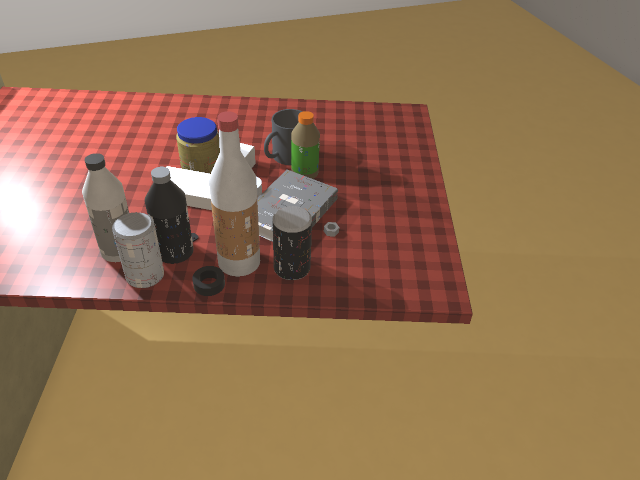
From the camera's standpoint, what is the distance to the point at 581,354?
1.970m

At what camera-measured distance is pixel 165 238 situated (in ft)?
3.356

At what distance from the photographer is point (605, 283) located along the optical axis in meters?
2.214

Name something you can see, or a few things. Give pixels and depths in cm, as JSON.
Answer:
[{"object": "bottle", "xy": [103, 204], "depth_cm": 97.3}]

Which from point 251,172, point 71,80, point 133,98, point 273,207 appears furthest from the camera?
point 71,80

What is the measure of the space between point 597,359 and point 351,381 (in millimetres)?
826

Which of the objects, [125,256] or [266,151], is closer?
[125,256]

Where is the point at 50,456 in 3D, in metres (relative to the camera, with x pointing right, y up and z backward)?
(-0.750, -0.603, -1.649)

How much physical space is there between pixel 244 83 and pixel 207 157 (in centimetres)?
211.4

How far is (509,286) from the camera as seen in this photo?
86.04 inches

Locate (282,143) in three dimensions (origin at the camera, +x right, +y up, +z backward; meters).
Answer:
(-0.080, 0.205, -1.261)

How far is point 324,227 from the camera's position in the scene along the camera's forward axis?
3.719 feet

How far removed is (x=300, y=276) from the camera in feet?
3.414

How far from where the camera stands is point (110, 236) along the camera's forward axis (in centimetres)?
102.1

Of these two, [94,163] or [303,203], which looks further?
[303,203]

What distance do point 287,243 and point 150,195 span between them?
241mm

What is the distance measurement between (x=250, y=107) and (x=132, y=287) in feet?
2.049

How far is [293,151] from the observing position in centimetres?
122.4
